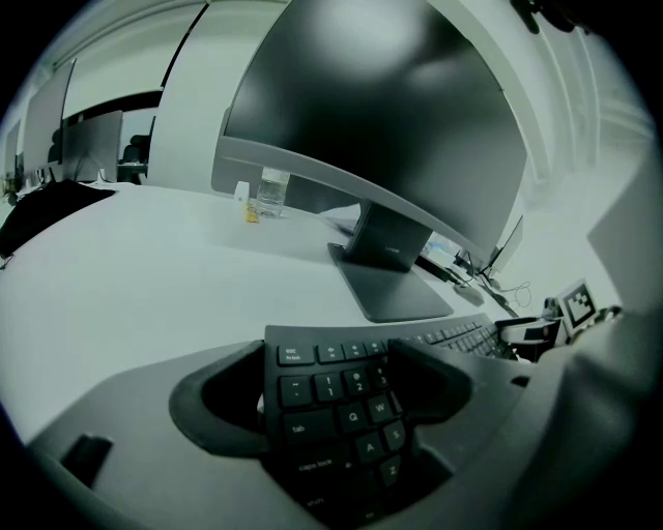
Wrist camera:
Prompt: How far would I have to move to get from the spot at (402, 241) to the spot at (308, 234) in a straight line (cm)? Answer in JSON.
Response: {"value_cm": 19.6}

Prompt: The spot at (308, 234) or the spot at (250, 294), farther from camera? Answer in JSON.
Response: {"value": "spot at (308, 234)"}

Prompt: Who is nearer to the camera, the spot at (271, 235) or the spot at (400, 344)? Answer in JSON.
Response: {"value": "spot at (400, 344)"}

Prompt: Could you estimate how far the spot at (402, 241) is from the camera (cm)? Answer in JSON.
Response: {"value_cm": 28.0}

